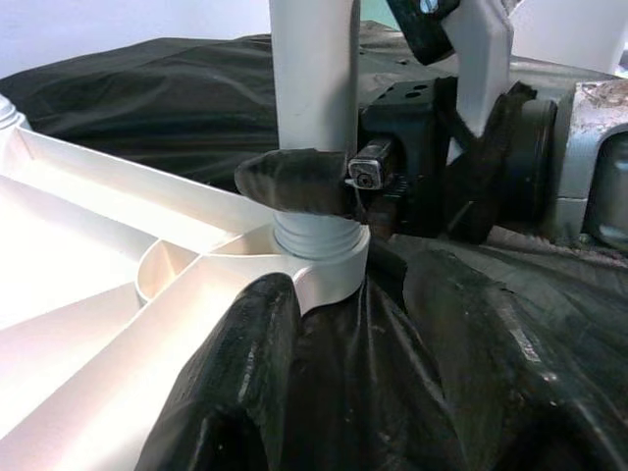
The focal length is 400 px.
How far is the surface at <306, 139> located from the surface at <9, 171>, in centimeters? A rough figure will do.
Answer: About 24 cm apart.
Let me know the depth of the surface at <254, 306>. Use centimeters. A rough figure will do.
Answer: 8 cm or so.
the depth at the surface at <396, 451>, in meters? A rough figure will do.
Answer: Close to 0.15 m.
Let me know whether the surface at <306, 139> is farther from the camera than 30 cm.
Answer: no
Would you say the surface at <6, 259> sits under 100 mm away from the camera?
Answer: no
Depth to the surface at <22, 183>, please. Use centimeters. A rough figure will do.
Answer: That's 24 cm.
